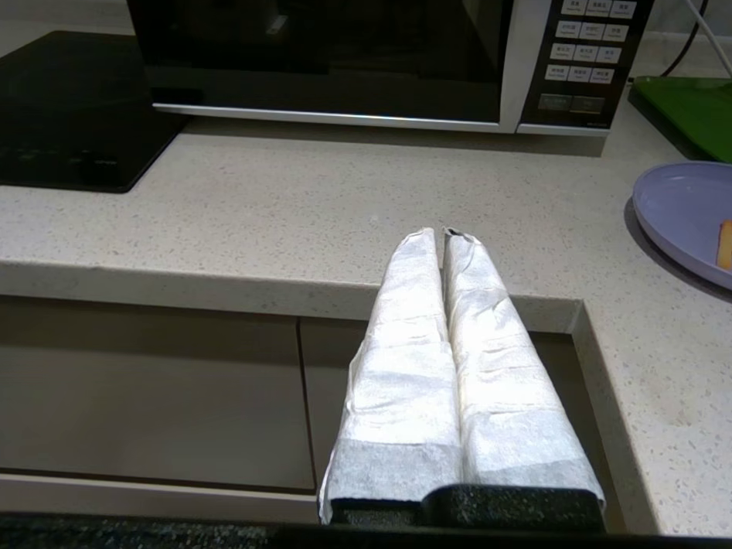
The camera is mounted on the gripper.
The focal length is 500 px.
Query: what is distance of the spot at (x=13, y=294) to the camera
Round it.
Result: 41 cm, roughly.
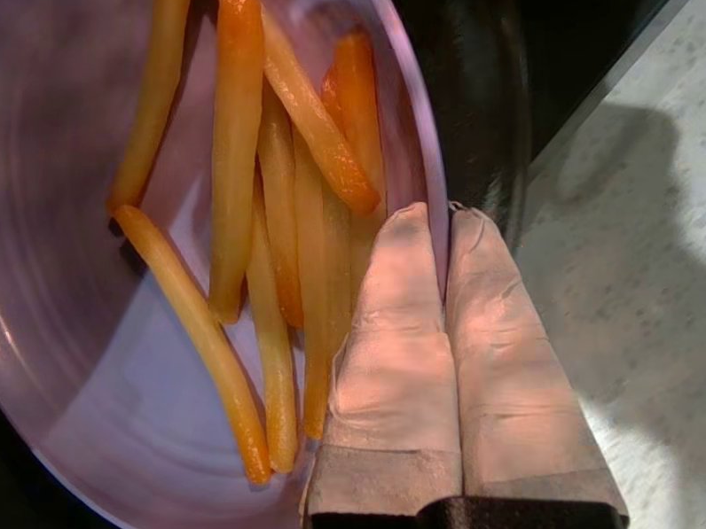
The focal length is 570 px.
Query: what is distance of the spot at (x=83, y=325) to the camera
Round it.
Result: 21 cm, roughly.
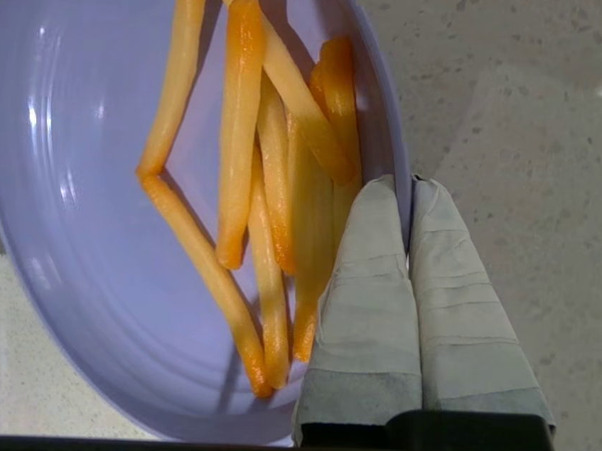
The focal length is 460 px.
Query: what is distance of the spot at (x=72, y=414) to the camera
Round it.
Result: 32 cm, roughly.
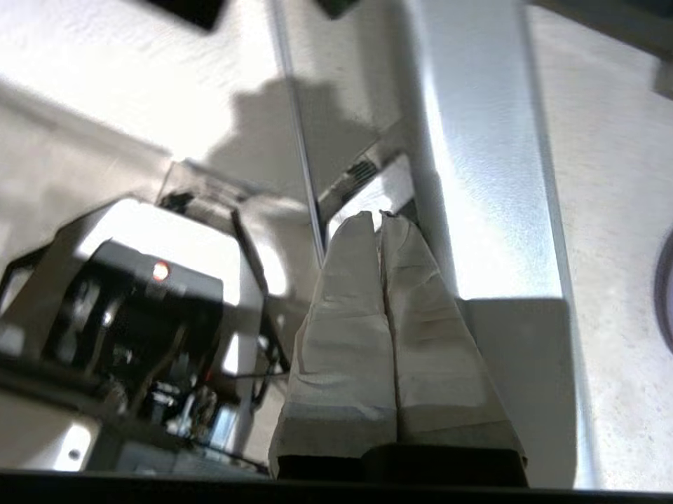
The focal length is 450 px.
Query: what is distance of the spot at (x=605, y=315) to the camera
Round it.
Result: 42 cm, roughly.
